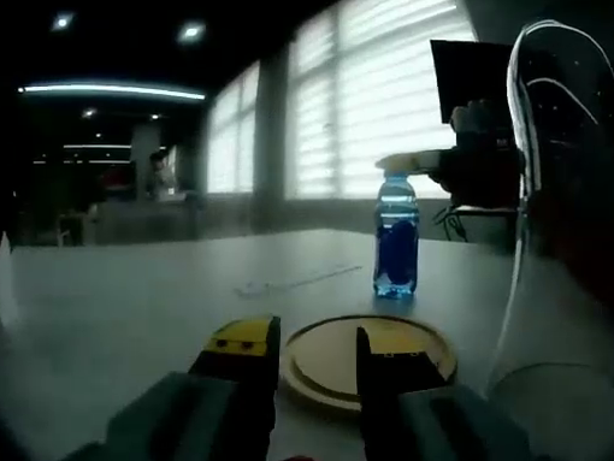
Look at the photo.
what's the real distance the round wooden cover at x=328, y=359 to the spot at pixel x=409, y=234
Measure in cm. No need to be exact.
That's roughly 23 centimetres.
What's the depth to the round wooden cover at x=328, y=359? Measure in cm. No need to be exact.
Looks like 21 centimetres.
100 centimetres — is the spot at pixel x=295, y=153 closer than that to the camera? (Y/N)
N
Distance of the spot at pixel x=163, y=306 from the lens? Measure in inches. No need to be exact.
Its depth is about 13 inches.
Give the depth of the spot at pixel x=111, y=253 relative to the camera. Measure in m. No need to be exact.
The spot at pixel x=111, y=253 sits about 0.64 metres away.
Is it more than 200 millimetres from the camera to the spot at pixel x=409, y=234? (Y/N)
Y
